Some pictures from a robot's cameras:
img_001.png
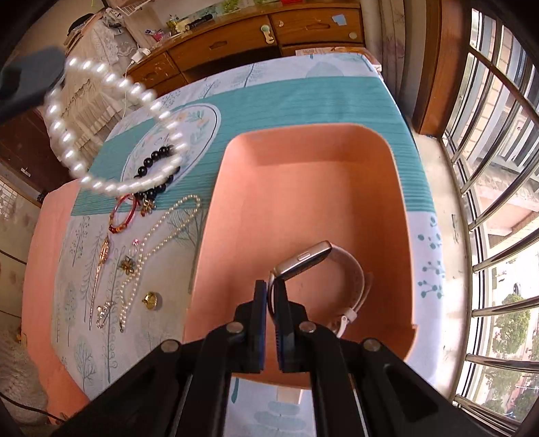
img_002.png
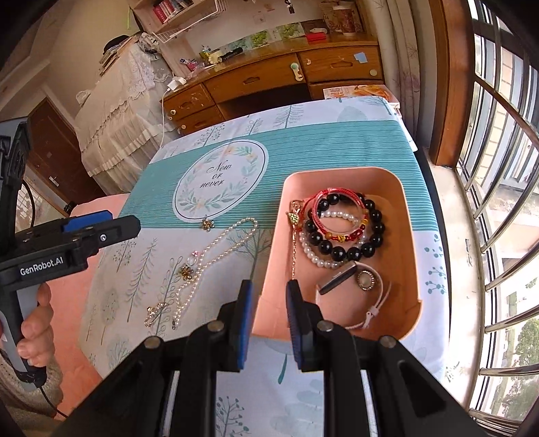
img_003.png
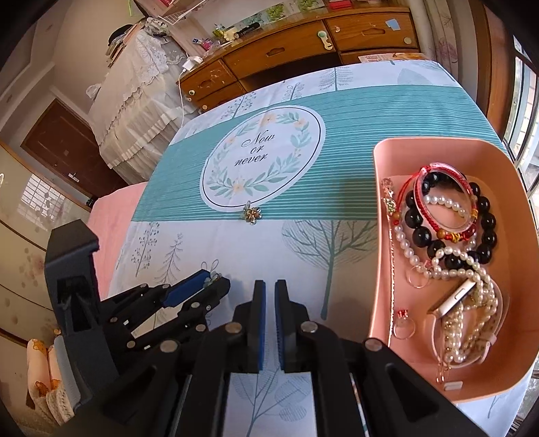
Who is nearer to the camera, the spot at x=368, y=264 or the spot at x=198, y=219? The spot at x=368, y=264
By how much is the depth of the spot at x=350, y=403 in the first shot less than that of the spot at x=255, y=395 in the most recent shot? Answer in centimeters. 9.3 centimeters
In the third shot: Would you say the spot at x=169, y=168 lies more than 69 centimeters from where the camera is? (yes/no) No
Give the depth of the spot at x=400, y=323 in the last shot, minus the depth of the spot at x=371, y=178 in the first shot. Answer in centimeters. -4.9 centimeters
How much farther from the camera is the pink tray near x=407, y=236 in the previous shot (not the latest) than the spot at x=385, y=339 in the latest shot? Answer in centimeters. 4.5 centimeters
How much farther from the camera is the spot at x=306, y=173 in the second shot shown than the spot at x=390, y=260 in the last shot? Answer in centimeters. 9.7 centimeters
